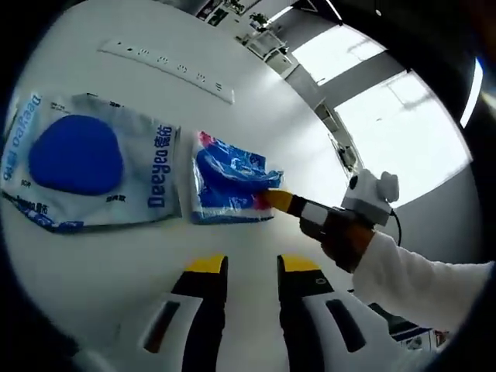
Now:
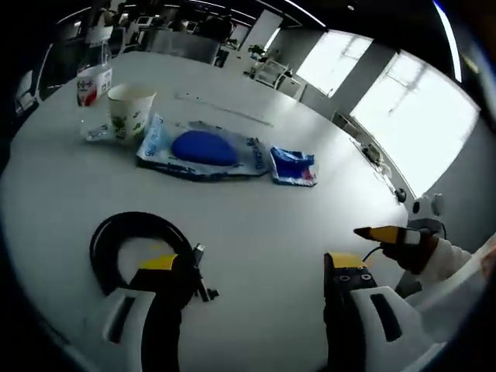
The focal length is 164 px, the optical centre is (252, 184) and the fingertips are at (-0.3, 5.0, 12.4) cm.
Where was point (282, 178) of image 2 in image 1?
[210, 210]
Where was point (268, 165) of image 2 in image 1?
[176, 196]
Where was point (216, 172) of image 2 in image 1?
[73, 217]
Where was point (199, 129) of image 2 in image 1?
[83, 112]
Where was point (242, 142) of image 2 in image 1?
[148, 139]
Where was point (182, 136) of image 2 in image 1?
[49, 130]
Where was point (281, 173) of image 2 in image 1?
[211, 200]
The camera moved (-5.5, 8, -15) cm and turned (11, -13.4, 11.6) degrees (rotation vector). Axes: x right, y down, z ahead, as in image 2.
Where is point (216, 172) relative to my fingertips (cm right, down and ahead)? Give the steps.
In image 1: (73, 217)
Lens distortion: too large to triangulate
Depth by eye ~ 23.2 cm
Right of the camera = (x - centre x) * depth / focal length = (216 - 252) * 23.2 / 164 = -5.1 cm
Down from the camera = (y - centre y) * depth / focal length = (172 - 184) * 23.2 / 164 = -1.7 cm
From the fingertips = (right, down, depth) - fingertips = (-5.1, -1.7, 23.2) - (-0.3, 5.0, 12.4) = (-4.8, -6.7, 10.8) cm
Is that point where the fingertips would close? no
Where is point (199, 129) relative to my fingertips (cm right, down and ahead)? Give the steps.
In image 1: (83, 112)
Lens distortion: too large to triangulate
Depth by eye ~ 27.2 cm
Right of the camera ~ -9.5 cm
Down from the camera ~ -9.8 cm
From the fingertips = (right, down, depth) - fingertips = (-9.5, -9.8, 27.2) - (-0.3, 5.0, 12.4) = (-9.2, -14.8, 14.8) cm
Is that point where the fingertips would close? no
